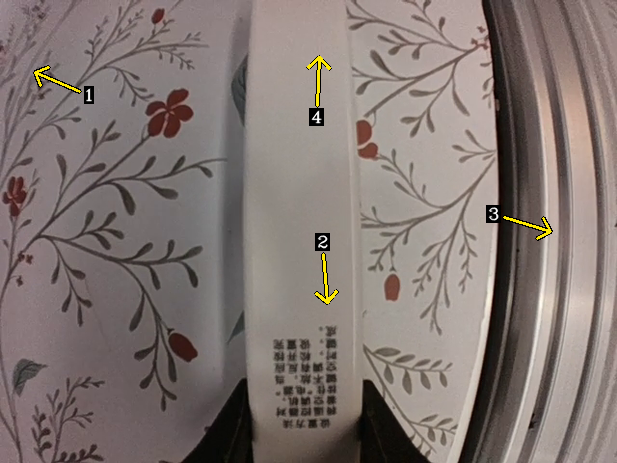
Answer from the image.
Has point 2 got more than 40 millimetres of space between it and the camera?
Yes.
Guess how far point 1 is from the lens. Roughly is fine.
100 millimetres.
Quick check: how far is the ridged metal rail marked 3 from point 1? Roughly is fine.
229 millimetres.
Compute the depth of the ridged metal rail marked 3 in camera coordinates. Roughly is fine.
108 millimetres.
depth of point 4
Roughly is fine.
81 millimetres.
